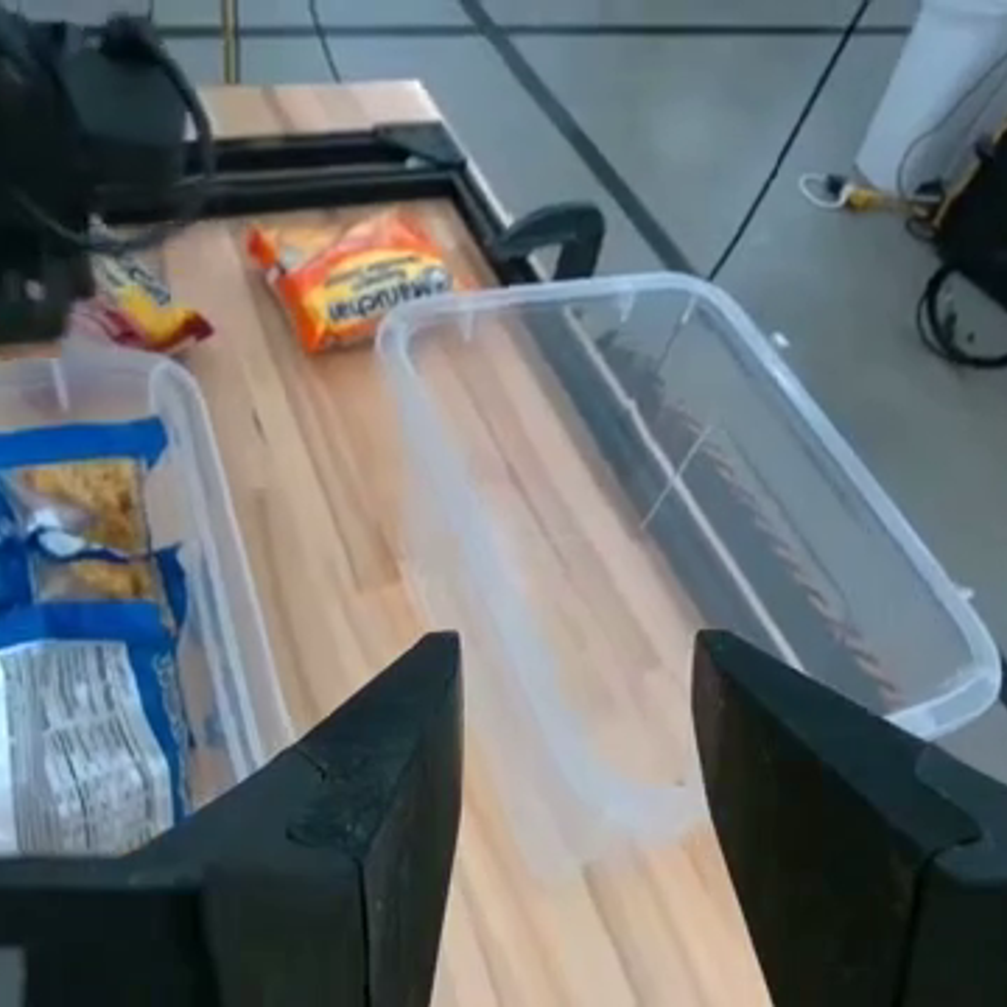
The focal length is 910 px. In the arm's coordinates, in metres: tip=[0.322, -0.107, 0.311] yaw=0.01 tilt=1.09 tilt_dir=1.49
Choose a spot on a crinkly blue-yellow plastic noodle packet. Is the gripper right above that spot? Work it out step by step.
Crinkly blue-yellow plastic noodle packet: pixel (34, 728)
Going straight down, the gripper lands: below the picture
Offset right in the picture ~ -0.139 m
Offset up in the picture ~ 0.095 m
Picture right, in the arm's axes = (cos(yaw), sin(yaw)) = (cos(0.01), sin(0.01)) = (1.000, 0.010)
Picture up, in the arm's axes = (-sin(yaw), cos(yaw)) = (-0.010, 1.000)
Move = offset right * picture right + offset up * picture up = -0.139 * (1.000, 0.010) + 0.095 * (-0.010, 1.000) = (-0.140, 0.094) m
Goal = tip + move = (0.322, -0.107) + (-0.140, 0.094) = (0.182, -0.013) m
Length of the move = sqrt((-0.140)**2 + 0.094**2) = 0.169 m
Lined up (within 0.02 m)? 0.169 >= 0.02, so no
